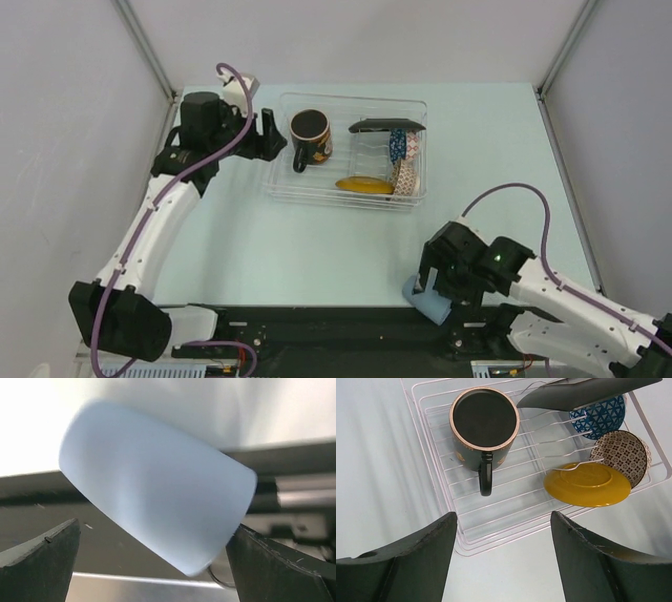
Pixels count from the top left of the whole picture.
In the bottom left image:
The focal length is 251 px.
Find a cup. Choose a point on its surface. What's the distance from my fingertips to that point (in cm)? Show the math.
Where the fingertips would meet: pixel (151, 524), depth: about 14.9 cm
Cup: pixel (151, 510), depth: about 13.0 cm
Ahead = object depth - fingertip depth = 13.0 - 14.9 = -1.9 cm
Right of the fingertips: about 0.0 cm
Down from the fingertips: about -0.9 cm
Total distance = sqrt(ahead^2 + right^2 + down^2) = sqrt((-1.9)^2 + 0.0^2 + (-0.9)^2) = 2.1 cm
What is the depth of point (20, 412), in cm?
19.8
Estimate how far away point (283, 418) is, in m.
0.148
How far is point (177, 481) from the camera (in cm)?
12.4
